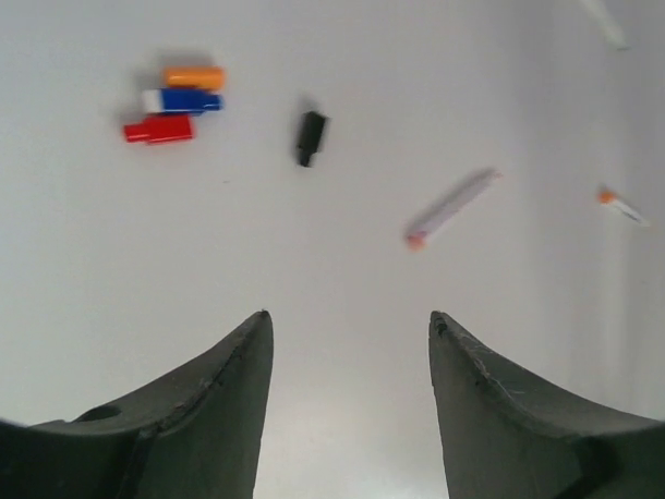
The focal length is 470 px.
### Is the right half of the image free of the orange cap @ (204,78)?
yes

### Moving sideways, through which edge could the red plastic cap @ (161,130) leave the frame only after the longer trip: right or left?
right

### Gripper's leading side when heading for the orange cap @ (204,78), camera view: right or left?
left

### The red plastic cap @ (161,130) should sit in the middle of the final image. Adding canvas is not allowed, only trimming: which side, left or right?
right

